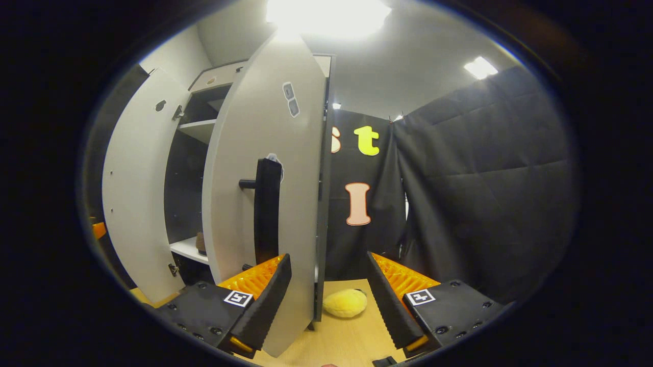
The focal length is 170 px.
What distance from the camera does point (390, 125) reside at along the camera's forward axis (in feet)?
4.01

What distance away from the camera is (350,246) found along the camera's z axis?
99.4cm

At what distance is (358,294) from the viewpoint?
0.54 metres

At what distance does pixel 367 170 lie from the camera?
1.10 metres

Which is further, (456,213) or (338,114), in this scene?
(338,114)

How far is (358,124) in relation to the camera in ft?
3.85

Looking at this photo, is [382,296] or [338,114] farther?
[338,114]

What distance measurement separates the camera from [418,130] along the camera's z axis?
915 millimetres

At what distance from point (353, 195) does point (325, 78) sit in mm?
824

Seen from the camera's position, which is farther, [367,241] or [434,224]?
[367,241]

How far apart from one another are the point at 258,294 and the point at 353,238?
1002 mm

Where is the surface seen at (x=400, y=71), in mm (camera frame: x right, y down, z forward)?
(679, -1236, 1039)

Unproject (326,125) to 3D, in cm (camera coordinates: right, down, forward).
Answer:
(-0.3, -16.2, 34.9)

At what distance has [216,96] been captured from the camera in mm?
427

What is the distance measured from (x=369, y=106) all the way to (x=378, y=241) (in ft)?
4.21

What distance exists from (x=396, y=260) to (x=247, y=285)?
3.657 feet

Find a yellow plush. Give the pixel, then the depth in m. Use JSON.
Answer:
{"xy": [345, 303], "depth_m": 0.475}

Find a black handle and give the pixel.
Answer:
(268, 209)

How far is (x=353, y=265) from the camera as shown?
0.97m
